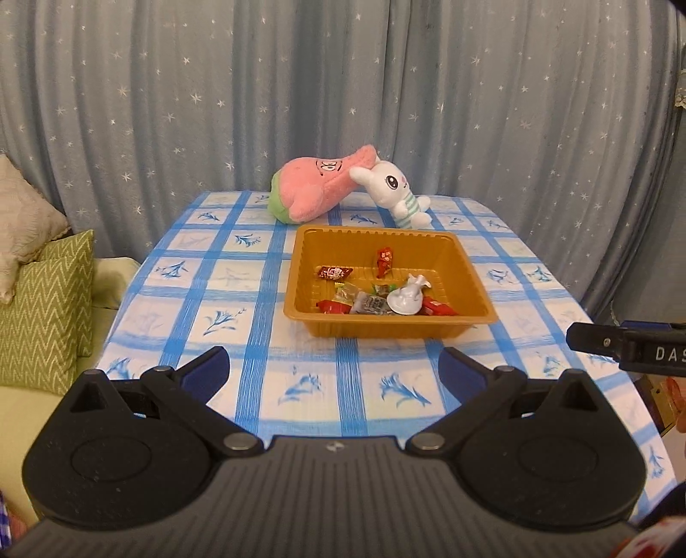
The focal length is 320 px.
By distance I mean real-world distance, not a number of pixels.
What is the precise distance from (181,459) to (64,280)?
88.5 cm

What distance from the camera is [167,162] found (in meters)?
0.80

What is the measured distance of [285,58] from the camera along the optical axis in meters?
0.67

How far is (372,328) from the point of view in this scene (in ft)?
1.29

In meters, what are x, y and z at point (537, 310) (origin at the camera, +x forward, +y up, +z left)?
(0.476, -0.068, -0.355)

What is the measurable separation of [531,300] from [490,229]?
268 millimetres

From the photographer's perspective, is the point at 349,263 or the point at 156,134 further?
the point at 156,134

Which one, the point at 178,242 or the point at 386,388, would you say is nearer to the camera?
the point at 386,388

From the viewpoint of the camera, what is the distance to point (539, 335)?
0.43 m

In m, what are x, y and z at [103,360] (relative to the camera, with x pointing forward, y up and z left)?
(0.339, -0.121, 0.313)

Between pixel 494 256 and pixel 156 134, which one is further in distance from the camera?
pixel 156 134

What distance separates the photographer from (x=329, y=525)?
39 millimetres

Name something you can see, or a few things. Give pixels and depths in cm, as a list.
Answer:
- orange tray (470, 275): 44.4 cm

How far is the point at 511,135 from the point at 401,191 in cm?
51.0

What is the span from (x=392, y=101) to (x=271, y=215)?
42.7cm

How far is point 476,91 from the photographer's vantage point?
0.74 m

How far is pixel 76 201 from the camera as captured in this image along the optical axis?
2.671ft

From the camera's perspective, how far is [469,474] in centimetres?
4.7
